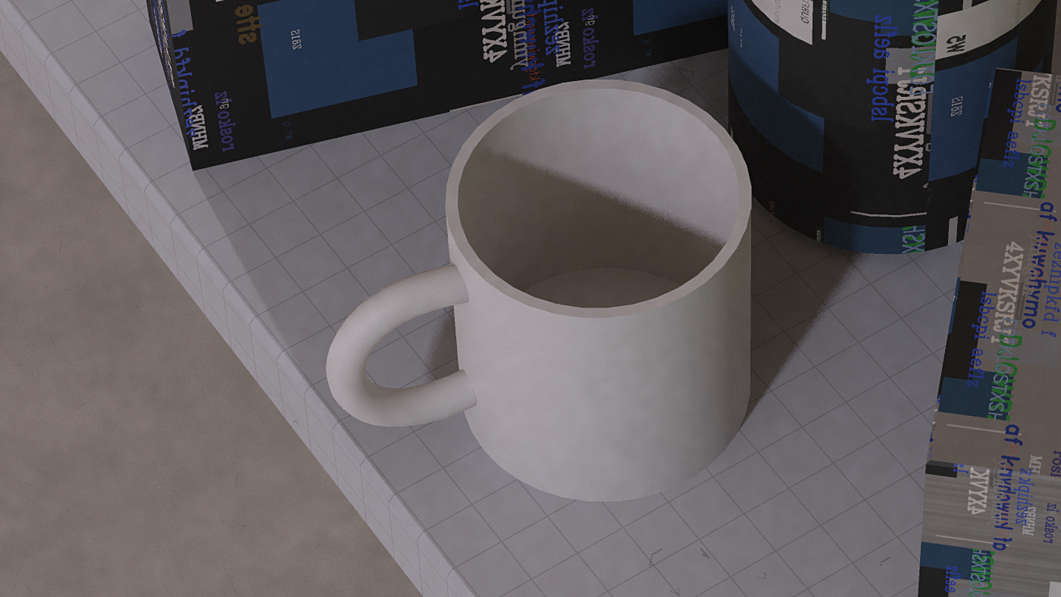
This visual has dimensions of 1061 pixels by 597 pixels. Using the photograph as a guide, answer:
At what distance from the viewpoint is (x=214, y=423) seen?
195.7 cm

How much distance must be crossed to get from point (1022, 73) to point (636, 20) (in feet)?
0.44

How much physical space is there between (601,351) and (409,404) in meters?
0.07

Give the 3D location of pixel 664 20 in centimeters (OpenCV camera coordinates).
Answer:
(3.6, -7.6, 120.4)

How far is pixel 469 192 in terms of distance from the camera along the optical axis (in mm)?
1110

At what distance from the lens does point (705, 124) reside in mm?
1104

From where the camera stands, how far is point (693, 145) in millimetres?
1115

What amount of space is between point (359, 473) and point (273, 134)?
10.7cm

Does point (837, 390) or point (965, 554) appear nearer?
point (965, 554)

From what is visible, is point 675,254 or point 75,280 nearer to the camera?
point 675,254

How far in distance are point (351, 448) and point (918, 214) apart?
16.0 centimetres

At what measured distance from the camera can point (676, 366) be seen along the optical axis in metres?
1.09

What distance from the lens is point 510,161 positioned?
1.12m

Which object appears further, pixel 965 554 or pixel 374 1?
pixel 374 1

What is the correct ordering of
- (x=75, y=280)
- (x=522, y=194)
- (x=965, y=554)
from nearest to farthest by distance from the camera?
1. (x=965, y=554)
2. (x=522, y=194)
3. (x=75, y=280)

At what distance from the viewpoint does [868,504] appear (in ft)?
3.70

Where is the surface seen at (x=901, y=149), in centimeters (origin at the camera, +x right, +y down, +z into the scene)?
(9.5, -3.8, 113.3)

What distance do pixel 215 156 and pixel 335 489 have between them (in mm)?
745

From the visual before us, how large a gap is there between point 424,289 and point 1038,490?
0.16m

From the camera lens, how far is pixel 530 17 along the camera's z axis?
1.19m

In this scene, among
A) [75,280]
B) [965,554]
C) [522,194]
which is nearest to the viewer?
[965,554]

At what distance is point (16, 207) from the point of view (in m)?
2.04

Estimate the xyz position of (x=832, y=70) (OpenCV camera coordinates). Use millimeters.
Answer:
(76, -58, 1114)
